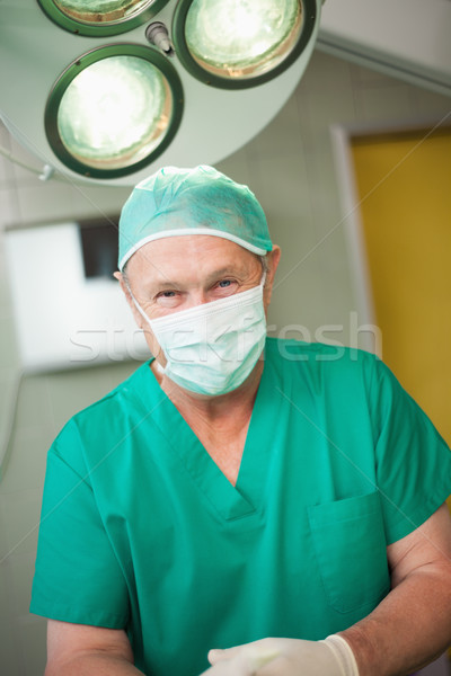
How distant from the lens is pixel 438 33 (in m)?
0.79

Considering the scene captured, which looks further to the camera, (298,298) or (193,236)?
(298,298)

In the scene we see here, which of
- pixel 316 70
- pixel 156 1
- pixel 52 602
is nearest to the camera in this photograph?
pixel 156 1

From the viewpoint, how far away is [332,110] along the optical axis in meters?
1.80

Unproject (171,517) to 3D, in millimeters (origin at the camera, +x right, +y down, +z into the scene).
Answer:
(-83, 280, 874)

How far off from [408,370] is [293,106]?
978 mm

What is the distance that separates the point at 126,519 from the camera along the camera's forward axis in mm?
847

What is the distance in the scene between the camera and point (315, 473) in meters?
0.93

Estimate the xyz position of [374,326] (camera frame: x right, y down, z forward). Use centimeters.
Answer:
(52, -4, 194)

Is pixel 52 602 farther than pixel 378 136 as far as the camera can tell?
No

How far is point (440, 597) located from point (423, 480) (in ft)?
0.61

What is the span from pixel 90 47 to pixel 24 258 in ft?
4.01

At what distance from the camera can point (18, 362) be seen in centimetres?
176

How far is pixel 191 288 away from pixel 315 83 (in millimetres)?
1159

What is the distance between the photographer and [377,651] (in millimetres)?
744

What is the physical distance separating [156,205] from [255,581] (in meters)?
0.61

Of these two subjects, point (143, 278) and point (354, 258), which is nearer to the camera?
point (143, 278)

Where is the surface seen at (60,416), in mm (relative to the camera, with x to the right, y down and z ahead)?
(-519, 246, 1766)

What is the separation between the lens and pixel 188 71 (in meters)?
0.71

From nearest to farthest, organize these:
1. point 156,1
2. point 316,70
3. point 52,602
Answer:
point 156,1 → point 52,602 → point 316,70

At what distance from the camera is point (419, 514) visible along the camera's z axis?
90 centimetres

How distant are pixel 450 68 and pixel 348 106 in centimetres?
102

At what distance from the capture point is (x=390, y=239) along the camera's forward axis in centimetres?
193
